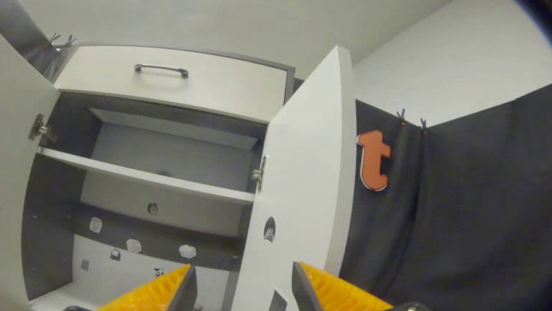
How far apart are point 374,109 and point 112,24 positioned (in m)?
2.009

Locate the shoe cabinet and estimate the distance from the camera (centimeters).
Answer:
[154, 180], 35.5 centimeters

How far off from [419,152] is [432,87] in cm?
49.0

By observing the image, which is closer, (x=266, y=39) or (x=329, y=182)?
(x=329, y=182)

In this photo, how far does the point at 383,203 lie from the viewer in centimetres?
79.4

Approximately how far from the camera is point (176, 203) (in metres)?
0.604

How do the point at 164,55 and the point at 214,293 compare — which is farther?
the point at 214,293

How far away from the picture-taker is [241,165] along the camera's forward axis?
667 millimetres

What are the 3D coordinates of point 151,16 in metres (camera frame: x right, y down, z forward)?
(-0.877, -1.224, 1.283)

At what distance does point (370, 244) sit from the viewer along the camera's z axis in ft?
2.427

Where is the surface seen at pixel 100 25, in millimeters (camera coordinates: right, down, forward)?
(-1384, -1289, 1233)

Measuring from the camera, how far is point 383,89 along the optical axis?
1417 mm

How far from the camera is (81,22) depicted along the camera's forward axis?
3.692 ft

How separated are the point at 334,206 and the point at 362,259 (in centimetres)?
74.3

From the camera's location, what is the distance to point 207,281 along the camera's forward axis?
1.820ft

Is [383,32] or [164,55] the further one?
[383,32]

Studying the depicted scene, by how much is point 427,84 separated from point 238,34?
137.9 cm

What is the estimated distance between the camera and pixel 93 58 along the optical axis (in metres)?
0.367
